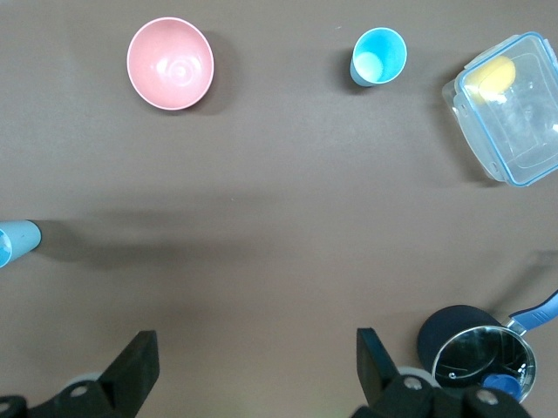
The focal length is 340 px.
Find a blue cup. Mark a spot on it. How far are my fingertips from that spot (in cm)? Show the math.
Where the fingertips would meet: pixel (258, 333), depth ~ 16.4 cm
Blue cup: pixel (378, 60), depth ~ 55.0 cm
Ahead = object depth - fingertip depth = 55.0 - 16.4 = 38.6 cm
Right of the fingertips ~ 17.1 cm
Down from the fingertips ~ -30.6 cm
Distance = sqrt(ahead**2 + right**2 + down**2) = sqrt(38.6**2 + 17.1**2 + (-30.6)**2) = 52.1 cm
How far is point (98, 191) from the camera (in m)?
0.605
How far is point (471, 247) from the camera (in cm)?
60.8
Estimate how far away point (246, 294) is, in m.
0.634
